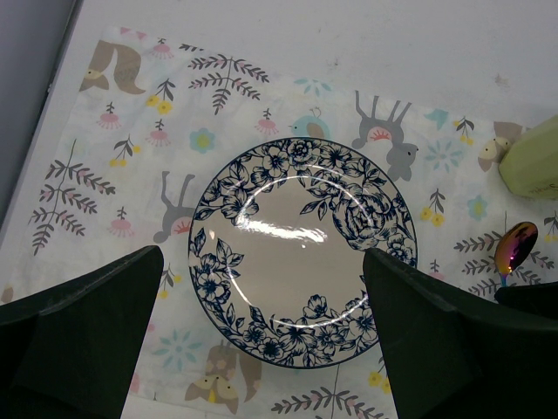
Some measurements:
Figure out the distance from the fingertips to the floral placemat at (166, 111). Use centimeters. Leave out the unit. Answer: 26.1
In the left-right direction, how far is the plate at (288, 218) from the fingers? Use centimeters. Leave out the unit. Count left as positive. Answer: -1.7
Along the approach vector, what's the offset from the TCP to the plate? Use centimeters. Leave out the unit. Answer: 12.9
